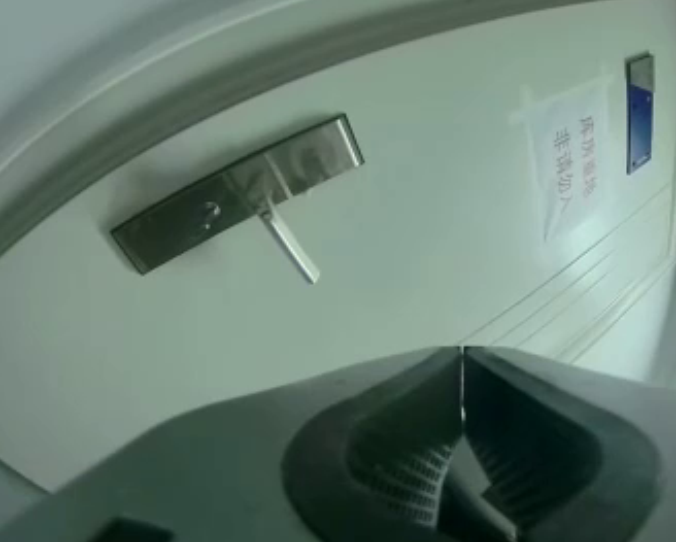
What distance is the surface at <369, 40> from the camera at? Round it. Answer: 37 cm.
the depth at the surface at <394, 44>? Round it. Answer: 37 cm.
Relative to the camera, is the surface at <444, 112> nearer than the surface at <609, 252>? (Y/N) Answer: Y.
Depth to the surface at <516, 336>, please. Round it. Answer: 70 cm.
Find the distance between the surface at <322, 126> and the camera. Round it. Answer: 41 cm.
